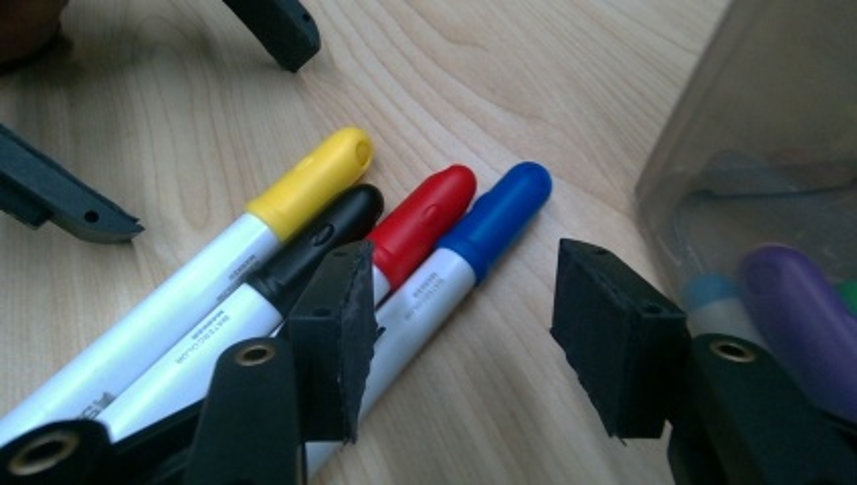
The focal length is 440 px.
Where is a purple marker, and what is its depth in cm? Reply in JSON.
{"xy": [781, 308], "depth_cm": 9.6}
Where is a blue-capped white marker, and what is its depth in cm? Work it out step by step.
Position in the image: (415, 310)
Edge pixels: (420, 265), (461, 300)
Span in the image = sqrt((461 - 420)^2 + (300 - 265)^2) = 54 px
Physical span ≈ 1.5 cm
Distance = focal length * physical span / span in the image = 440 * 1.5 / 54 = 12.2 cm
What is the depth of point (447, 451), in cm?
10.8
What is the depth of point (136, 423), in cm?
9.4
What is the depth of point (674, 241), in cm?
12.9
